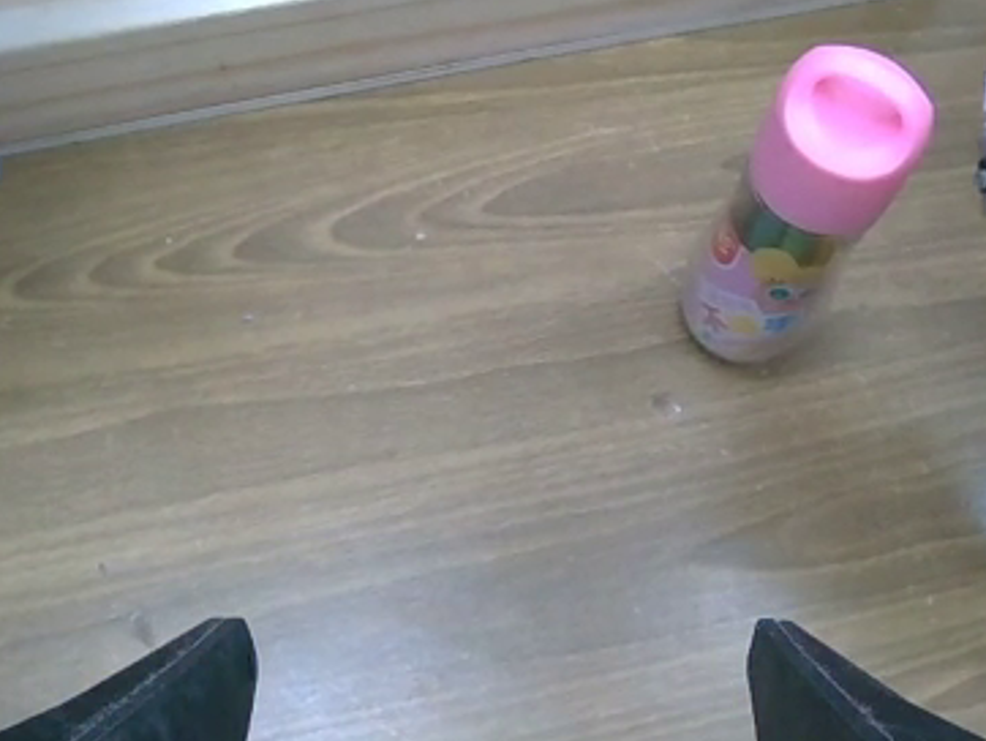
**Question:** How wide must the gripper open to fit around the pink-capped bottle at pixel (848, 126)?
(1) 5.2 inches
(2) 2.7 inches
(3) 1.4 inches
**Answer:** 3

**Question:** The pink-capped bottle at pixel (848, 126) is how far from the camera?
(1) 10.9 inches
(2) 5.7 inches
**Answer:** 1

